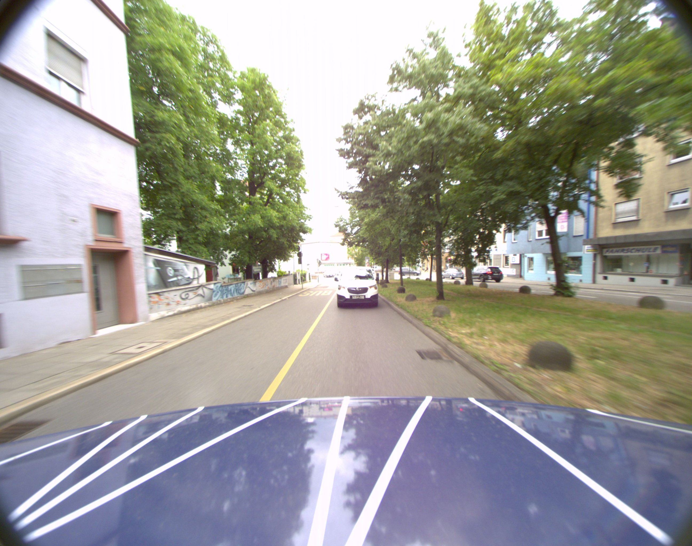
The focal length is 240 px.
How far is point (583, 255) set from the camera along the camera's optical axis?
19259 millimetres

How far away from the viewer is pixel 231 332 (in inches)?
287

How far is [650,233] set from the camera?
1425 centimetres

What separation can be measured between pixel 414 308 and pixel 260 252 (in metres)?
17.7

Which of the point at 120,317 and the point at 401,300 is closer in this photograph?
the point at 120,317

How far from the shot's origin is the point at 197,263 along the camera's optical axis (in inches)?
430

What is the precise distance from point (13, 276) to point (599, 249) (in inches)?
1110

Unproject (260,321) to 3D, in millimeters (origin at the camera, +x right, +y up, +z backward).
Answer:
(-3166, -1675, -8831)

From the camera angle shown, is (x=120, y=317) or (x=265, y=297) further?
(x=265, y=297)

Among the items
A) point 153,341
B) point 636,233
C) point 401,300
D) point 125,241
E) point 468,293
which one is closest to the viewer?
point 153,341

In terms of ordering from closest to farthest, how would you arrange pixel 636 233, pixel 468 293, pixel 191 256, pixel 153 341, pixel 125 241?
pixel 153 341 < pixel 125 241 < pixel 468 293 < pixel 191 256 < pixel 636 233

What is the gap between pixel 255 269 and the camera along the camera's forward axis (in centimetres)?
1785

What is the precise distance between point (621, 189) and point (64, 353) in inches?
553

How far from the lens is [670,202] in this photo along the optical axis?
14.0m

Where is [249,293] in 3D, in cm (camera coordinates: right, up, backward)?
(-645, -118, -1602)

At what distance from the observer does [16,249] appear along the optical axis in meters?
4.78

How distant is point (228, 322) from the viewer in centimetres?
834

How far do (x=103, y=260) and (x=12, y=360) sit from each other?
3.05m

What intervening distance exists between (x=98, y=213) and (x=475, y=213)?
12.9 meters

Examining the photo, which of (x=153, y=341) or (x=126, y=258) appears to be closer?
(x=153, y=341)

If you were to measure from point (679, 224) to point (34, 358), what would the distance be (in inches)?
1051

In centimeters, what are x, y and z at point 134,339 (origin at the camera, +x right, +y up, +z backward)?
(-553, -165, -631)

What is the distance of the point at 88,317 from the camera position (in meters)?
6.05
